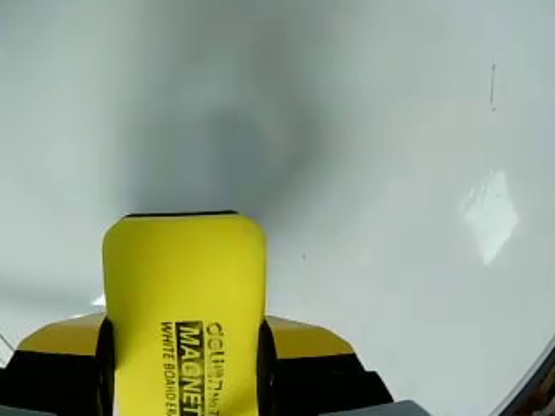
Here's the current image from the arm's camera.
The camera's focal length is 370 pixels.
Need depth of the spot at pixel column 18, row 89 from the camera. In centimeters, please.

13.9 cm.

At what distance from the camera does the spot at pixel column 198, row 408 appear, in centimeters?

10.1 cm.

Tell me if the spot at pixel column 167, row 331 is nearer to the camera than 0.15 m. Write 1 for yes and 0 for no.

1

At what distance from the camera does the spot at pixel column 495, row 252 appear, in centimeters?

22.7 cm.

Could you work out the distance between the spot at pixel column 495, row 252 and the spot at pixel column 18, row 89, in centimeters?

31.0 cm.

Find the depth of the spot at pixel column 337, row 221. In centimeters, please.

18.9 cm.

